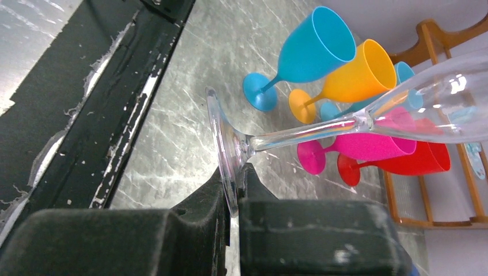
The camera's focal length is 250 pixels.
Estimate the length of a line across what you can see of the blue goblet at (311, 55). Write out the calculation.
Actual size: about 18.3 cm
Opposite edges: (257, 109), (344, 23)
Size in the image = sqrt((344 - 257)^2 + (109 - 23)^2) = 122 px
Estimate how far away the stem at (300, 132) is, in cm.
13.9
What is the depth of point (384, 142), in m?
0.327
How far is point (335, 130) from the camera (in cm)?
13.9
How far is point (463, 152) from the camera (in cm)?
49.2
